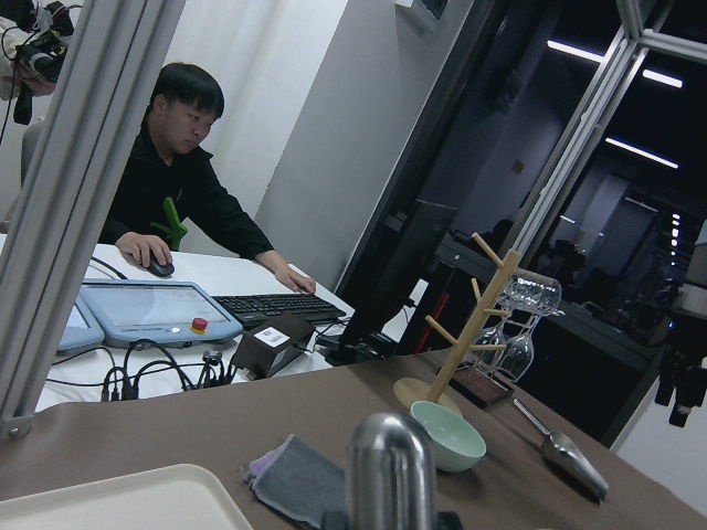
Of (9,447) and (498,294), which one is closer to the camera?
(9,447)

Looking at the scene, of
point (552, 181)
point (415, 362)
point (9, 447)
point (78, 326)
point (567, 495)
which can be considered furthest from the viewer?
point (552, 181)

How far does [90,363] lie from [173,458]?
33.4cm

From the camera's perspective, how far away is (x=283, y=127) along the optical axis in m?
2.38

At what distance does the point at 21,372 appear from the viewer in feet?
1.52

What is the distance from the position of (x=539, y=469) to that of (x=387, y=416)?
946mm

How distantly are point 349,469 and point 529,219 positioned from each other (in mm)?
1349

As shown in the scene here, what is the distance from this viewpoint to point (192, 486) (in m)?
0.54

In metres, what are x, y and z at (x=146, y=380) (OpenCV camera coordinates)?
(-0.330, 0.179, 0.817)

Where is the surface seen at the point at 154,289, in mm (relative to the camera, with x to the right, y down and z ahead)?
(-430, 47, 1106)

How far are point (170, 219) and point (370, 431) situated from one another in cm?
156.1

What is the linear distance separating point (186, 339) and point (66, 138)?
0.62 metres

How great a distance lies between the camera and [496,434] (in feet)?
3.36

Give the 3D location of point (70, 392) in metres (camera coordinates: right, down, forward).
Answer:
(-0.402, 0.176, 0.726)

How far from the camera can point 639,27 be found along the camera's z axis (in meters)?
1.21

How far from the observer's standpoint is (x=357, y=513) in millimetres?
132

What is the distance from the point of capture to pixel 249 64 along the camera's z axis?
8.035 feet

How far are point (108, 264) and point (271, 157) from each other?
1.36m

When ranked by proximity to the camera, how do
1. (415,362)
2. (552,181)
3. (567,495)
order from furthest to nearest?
(552,181) > (415,362) > (567,495)

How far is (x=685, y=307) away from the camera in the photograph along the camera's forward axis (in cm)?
80.3

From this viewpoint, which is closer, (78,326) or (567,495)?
(78,326)

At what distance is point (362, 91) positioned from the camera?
102.04 inches
